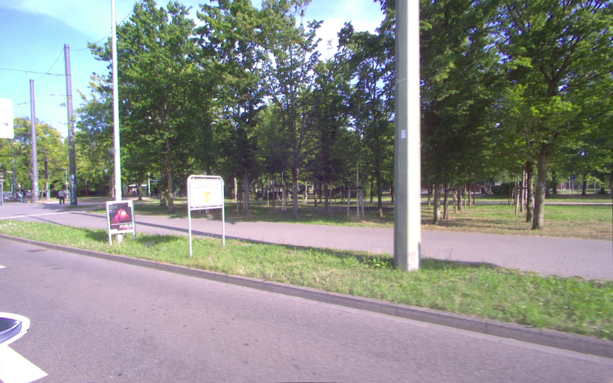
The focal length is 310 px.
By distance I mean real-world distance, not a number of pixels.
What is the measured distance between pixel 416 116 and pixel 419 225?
177 centimetres

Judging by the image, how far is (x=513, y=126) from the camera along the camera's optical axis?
318 inches

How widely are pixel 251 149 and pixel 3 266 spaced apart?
27.1 feet

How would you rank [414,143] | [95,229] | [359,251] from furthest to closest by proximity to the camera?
1. [95,229]
2. [359,251]
3. [414,143]

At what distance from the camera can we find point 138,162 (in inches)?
757

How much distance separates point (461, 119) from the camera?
8470 millimetres

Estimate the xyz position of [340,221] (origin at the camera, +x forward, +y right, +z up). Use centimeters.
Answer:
(1196, 127, -90)

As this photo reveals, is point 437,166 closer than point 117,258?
No

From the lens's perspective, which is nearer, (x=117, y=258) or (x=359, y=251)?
(x=359, y=251)

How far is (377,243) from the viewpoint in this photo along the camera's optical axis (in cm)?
778

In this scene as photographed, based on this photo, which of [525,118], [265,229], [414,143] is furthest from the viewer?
[265,229]

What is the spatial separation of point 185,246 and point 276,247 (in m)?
2.38

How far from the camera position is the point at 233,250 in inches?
283

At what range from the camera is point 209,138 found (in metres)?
17.0

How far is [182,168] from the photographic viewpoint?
21.1m

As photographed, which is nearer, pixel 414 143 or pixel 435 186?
pixel 414 143

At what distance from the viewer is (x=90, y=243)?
9068mm

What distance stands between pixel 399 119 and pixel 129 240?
8.08 metres

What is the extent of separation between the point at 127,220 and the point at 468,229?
33.7 ft

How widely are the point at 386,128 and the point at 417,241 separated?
26.9 ft

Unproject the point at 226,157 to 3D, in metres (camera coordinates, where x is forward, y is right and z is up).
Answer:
(14.50, -3.71, 1.75)

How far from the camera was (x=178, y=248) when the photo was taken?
7641 millimetres

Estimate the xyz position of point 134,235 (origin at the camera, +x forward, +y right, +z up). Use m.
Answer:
(9.08, -5.00, -1.06)
